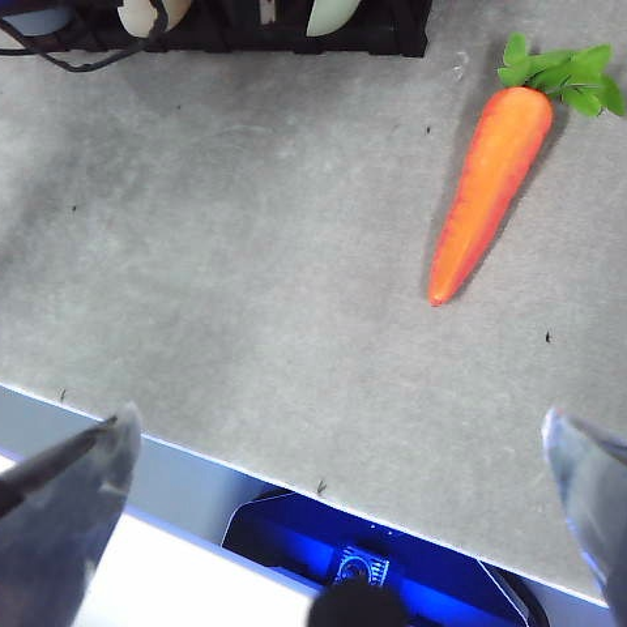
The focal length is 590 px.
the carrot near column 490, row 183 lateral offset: 8.5 cm right
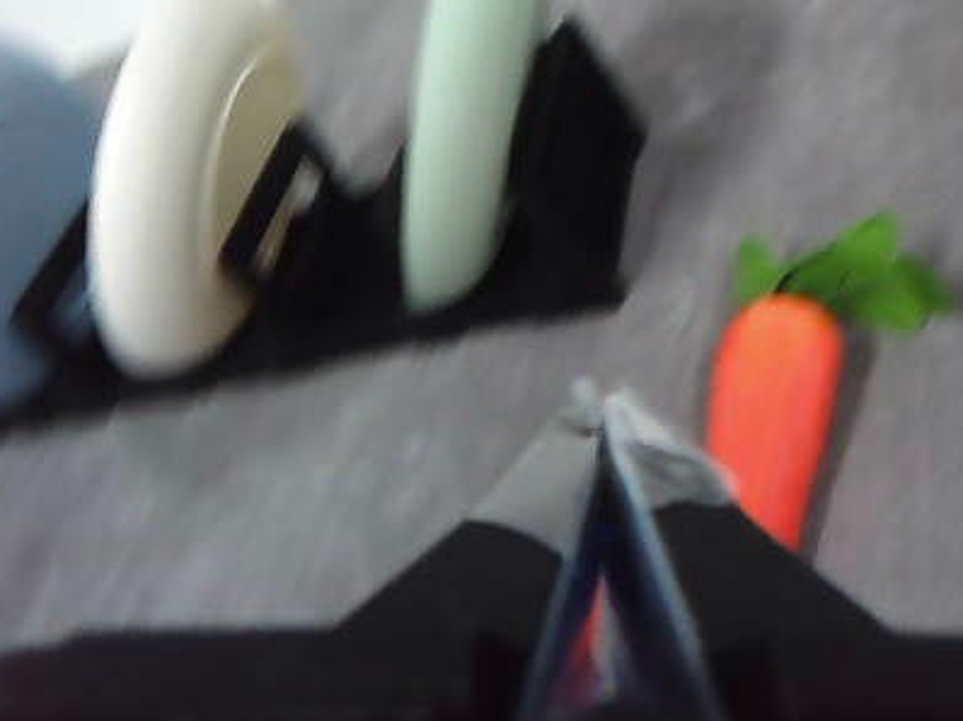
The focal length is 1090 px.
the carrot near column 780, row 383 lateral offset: 5.7 cm right
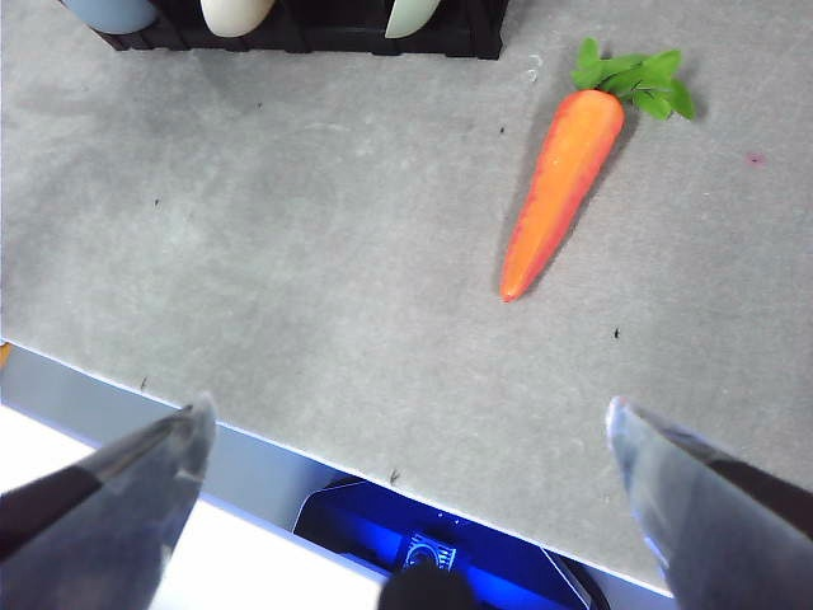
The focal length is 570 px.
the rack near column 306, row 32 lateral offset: 8.8 cm left
